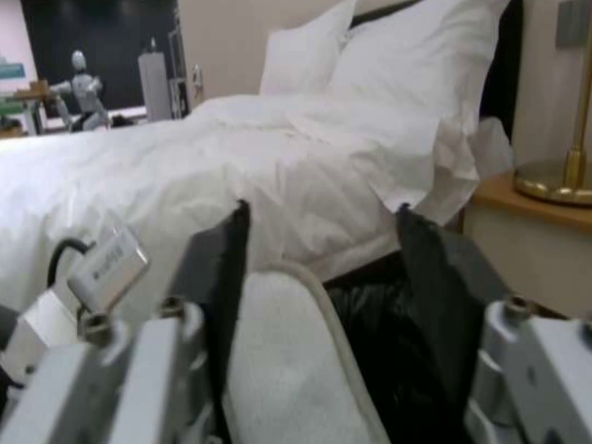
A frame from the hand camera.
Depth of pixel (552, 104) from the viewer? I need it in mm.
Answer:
Estimated at 1015 millimeters.
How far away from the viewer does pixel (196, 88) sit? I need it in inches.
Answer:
141.3 inches, roughly.
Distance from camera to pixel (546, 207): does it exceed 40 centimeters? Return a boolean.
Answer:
True
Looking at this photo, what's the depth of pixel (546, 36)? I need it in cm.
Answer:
Looks like 101.0 centimeters.
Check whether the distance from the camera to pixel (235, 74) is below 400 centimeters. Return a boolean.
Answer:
True
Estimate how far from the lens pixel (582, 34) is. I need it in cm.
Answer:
That's 93.6 centimeters.
